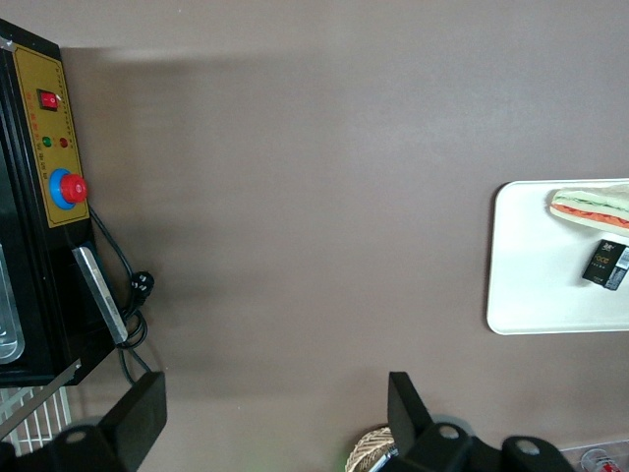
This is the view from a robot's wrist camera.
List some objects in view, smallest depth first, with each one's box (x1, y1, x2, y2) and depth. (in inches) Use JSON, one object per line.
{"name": "sandwich", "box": [549, 184, 629, 237], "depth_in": 20.7}
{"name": "small black box", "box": [583, 240, 629, 290], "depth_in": 22.6}
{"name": "white tray", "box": [487, 179, 629, 334], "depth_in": 24.4}
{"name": "white wire rack", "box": [0, 360, 81, 455], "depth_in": 25.3}
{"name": "wicker basket", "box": [345, 427, 397, 472], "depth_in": 25.5}

